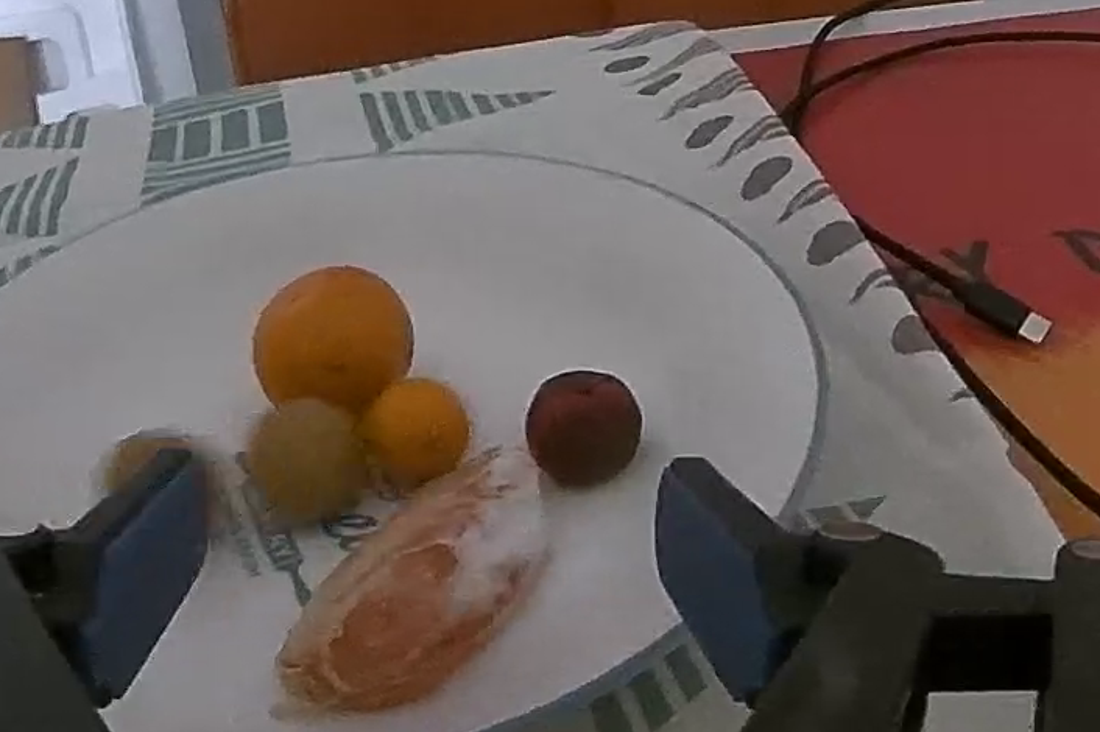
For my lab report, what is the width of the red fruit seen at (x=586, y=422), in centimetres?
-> 2.5 cm
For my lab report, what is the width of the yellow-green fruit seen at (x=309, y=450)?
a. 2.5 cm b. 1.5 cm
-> a
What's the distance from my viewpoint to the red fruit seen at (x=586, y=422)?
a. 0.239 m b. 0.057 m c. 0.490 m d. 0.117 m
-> a
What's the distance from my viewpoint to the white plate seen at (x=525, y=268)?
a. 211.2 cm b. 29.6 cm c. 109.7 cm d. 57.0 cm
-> b
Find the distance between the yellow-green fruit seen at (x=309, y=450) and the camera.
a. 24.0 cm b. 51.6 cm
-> a
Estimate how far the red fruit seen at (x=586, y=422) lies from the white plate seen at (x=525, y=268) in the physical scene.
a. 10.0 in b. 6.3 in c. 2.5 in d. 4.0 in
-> c
